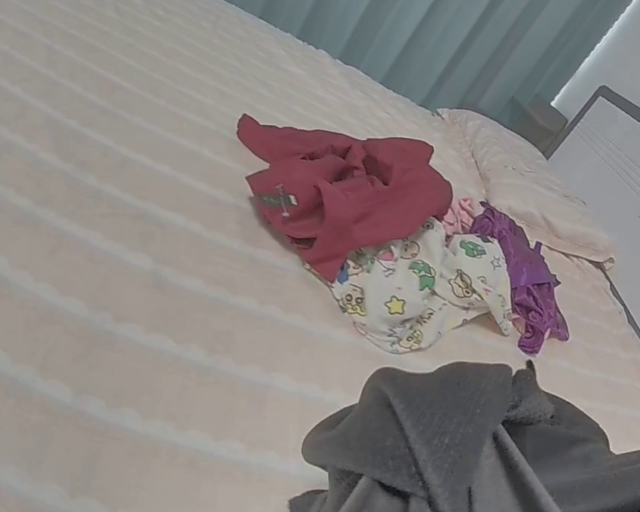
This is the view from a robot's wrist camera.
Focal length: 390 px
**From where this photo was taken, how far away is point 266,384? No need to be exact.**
0.37 m

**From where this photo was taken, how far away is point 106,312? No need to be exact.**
0.35 m

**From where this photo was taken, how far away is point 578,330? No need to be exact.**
0.65 m

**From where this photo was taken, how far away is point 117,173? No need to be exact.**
0.48 m

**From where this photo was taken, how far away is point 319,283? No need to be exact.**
0.49 m

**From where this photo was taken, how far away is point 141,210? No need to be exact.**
0.45 m

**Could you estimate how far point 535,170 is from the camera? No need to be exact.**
1.06 m

